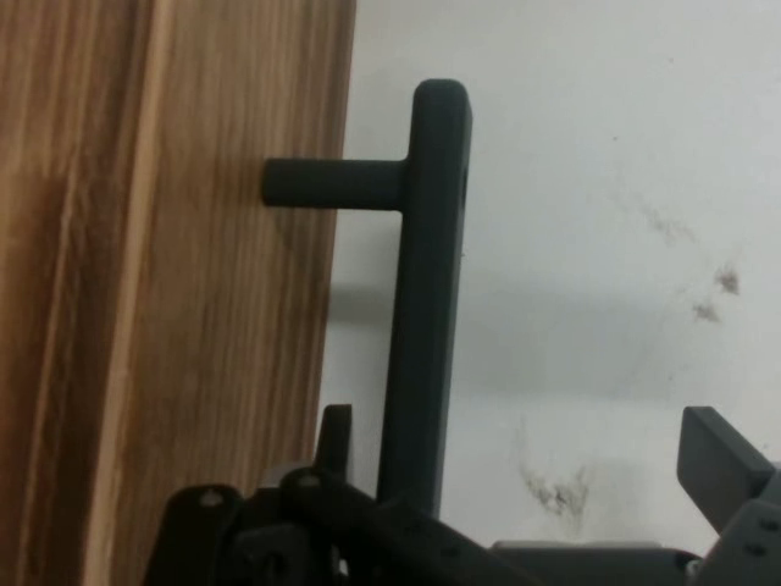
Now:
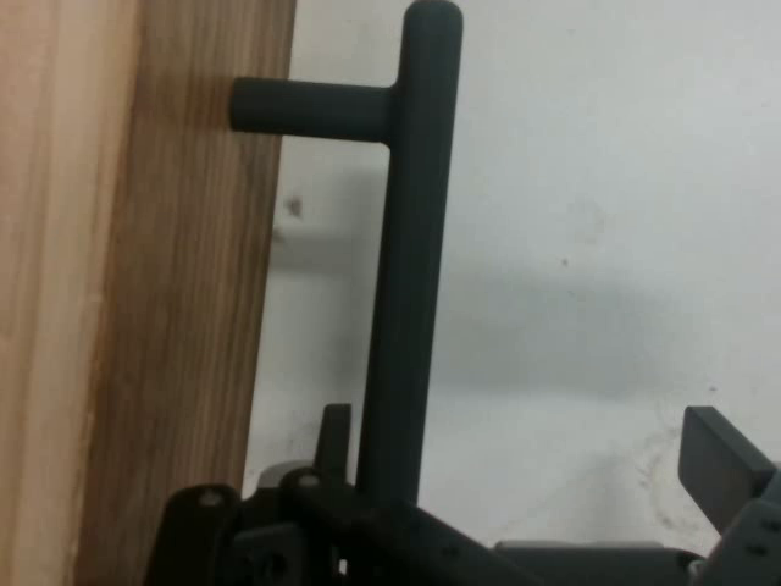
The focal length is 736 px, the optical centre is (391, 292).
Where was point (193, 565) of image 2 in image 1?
on the gripper
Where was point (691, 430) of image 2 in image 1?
on the gripper
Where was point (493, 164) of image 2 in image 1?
out of view
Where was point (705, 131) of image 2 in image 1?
out of view
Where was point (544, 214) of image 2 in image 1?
out of view
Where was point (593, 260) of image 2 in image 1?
out of view
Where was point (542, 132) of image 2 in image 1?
out of view
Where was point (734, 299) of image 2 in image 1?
out of view
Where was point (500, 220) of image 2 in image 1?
out of view
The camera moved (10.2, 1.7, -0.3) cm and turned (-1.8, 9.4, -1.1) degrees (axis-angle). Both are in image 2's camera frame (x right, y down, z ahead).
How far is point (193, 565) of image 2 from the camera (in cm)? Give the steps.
Match in image 1: it moves with the camera, so can't triangulate
Depth ≈ 10.1 cm
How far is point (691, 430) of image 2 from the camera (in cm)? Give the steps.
Match in image 1: it moves with the camera, so can't triangulate
Depth ≈ 16.8 cm
